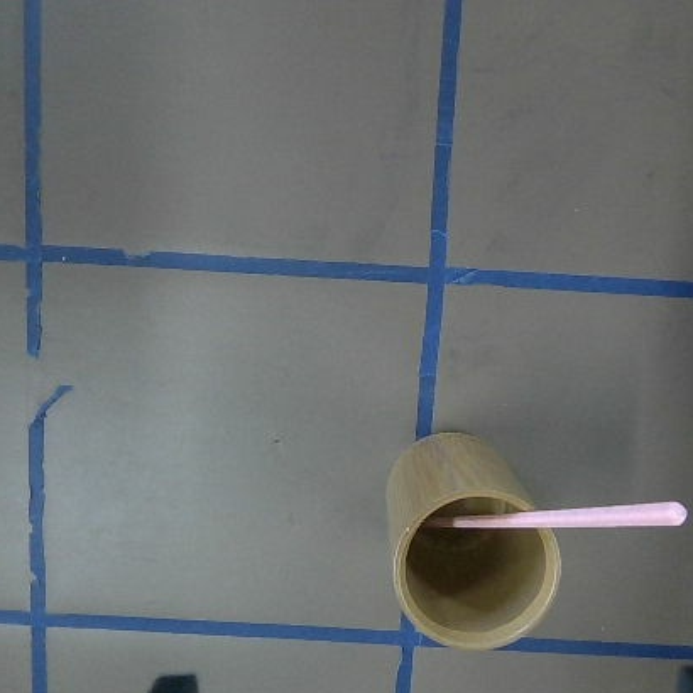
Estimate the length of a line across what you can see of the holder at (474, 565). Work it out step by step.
Real size ≈ 7.9 cm
Opposite edges: (391, 547), (551, 533)
Size in pixels = √((551 - 391)² + (547 - 533)²) = 161 px
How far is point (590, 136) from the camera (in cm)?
46.5
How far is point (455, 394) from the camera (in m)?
0.493
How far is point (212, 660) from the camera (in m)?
0.524
